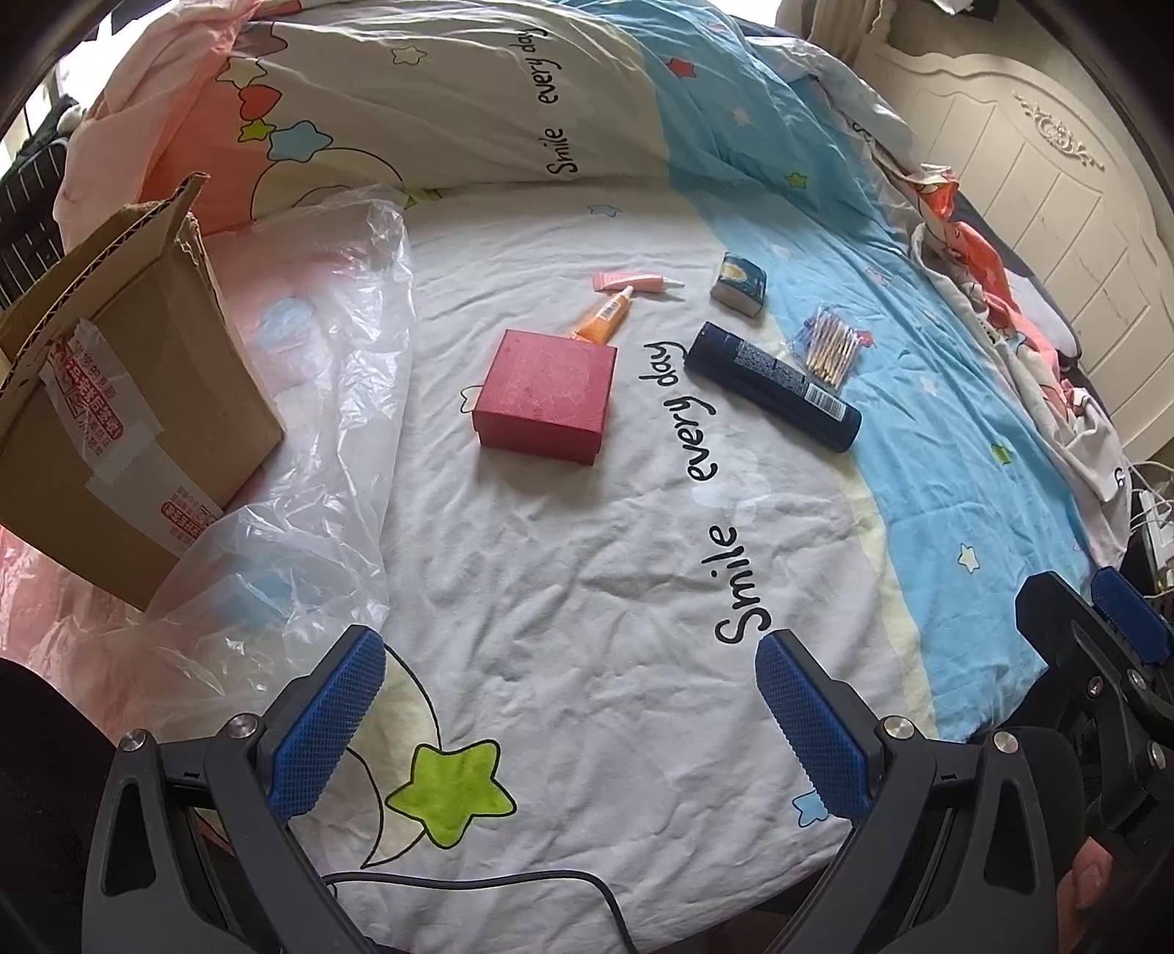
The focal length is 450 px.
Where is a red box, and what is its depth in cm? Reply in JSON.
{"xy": [544, 395], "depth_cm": 23.7}
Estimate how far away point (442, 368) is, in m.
0.282
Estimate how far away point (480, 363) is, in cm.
28.7
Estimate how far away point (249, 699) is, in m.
0.165
